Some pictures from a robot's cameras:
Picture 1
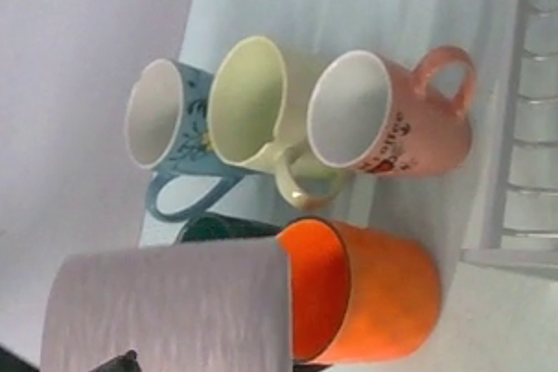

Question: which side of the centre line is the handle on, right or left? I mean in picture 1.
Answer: Right.

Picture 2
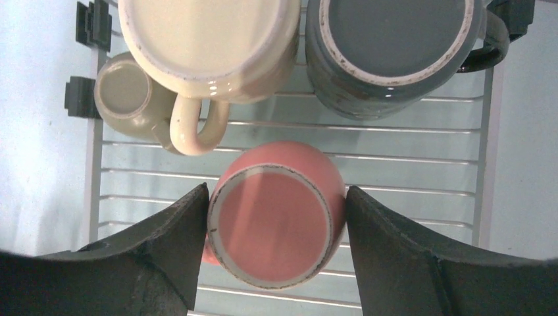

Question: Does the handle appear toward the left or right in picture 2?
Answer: Left.

